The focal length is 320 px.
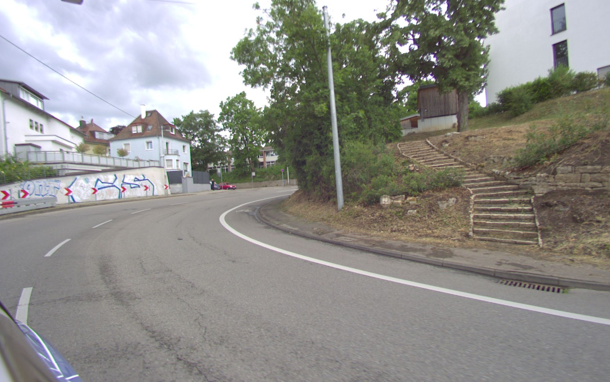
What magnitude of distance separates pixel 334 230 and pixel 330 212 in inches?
82.9

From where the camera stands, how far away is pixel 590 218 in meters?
7.73

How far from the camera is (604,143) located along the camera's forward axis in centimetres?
925

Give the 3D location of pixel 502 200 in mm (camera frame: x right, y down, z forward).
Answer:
(6180, 309, 10136)

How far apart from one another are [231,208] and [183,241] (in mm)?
14084

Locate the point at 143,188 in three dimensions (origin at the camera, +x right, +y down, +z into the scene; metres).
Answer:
(-15.97, -0.25, 31.39)

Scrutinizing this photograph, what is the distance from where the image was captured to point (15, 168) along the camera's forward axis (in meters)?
24.1

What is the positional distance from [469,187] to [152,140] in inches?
1854

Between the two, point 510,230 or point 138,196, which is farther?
point 138,196

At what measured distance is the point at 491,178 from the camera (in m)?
12.1

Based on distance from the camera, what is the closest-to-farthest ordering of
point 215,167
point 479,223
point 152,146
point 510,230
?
point 510,230
point 479,223
point 152,146
point 215,167

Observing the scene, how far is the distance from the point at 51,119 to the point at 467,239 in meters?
41.9

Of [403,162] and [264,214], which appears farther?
[264,214]

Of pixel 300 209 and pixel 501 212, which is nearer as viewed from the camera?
pixel 501 212

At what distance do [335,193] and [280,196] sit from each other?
20436 mm

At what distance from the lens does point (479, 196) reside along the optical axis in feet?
35.3

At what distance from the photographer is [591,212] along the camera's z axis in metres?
7.85

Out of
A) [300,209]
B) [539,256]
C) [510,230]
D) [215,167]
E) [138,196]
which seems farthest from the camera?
[215,167]

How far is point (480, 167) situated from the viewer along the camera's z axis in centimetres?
1286

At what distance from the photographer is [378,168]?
1295 cm

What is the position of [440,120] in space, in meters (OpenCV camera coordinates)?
(10.44, -5.30, 24.93)

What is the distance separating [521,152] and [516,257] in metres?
7.44

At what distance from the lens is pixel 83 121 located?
57.2 meters
